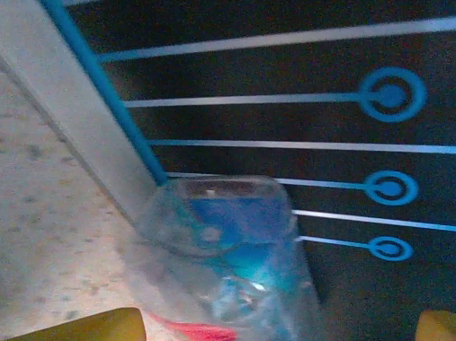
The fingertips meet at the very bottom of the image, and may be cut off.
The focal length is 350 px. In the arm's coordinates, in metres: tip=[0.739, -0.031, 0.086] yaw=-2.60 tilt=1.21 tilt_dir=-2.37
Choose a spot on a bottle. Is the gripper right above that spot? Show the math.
Bottle: pixel (235, 281)
Going straight down, the gripper lands at: (151, 296)
Offset right in the image ≈ 0.011 m
Offset up in the image ≈ 0.005 m
Image right, in the arm's axes = (cos(yaw), sin(yaw)) = (cos(-2.60), sin(-2.60)) = (-0.857, -0.516)
Image up, in the arm's axes = (-sin(yaw), cos(yaw)) = (0.516, -0.857)
Move = offset right · image right + offset up · image up = 0.011 · (-0.857, -0.516) + 0.005 · (0.516, -0.857) = (-0.007, -0.010) m
Goal = tip + move = (0.739, -0.031) + (-0.007, -0.010) = (0.732, -0.041) m
Distance to move = √((-0.007)² + (-0.010)²) = 0.012 m
Lined up (within 0.02 m)? 0.012 < 0.02, so yes
